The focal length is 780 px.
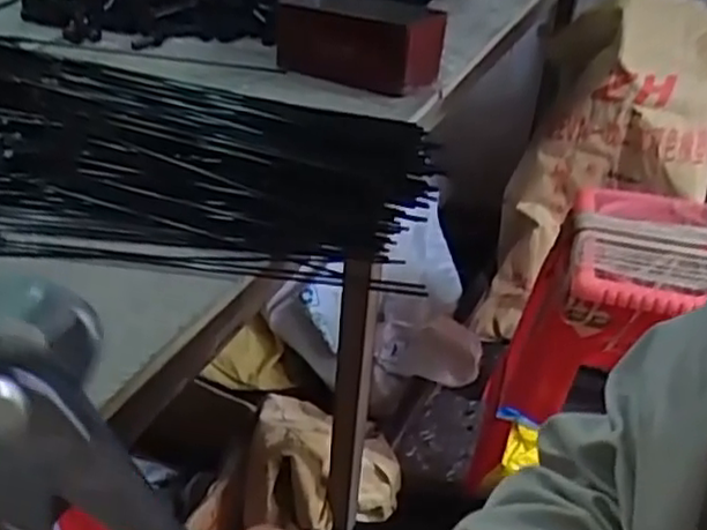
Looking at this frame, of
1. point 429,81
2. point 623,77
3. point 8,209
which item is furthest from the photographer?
point 623,77

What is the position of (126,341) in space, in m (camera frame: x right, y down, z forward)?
(-0.142, 0.048, 0.473)

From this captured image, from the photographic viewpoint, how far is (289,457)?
107.3 cm

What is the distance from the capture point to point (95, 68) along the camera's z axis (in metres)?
0.71

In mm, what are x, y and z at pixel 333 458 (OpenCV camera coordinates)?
(-32, 290, 1147)

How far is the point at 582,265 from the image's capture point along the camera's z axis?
3.768 ft

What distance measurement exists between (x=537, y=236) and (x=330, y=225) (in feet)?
3.78

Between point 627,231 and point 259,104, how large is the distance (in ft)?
2.51

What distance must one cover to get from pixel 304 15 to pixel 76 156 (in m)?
0.36

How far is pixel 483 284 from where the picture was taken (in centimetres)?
176.2

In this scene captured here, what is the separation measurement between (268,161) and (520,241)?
3.949 feet

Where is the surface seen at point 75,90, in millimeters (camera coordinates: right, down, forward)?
(-238, -148, 657)

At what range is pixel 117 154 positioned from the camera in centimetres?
61.5

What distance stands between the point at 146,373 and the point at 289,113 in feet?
0.95

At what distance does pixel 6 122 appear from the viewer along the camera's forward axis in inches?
24.85

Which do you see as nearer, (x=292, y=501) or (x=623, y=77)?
(x=292, y=501)

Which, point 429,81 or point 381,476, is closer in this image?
point 429,81

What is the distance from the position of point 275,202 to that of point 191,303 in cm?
10.6

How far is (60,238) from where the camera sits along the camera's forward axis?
56.4cm

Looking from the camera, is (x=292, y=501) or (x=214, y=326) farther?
(x=292, y=501)

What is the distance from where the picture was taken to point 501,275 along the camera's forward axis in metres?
1.76

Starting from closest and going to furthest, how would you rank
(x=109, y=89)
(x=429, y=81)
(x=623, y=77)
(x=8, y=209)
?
1. (x=8, y=209)
2. (x=109, y=89)
3. (x=429, y=81)
4. (x=623, y=77)

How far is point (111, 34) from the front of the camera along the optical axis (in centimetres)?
104.7
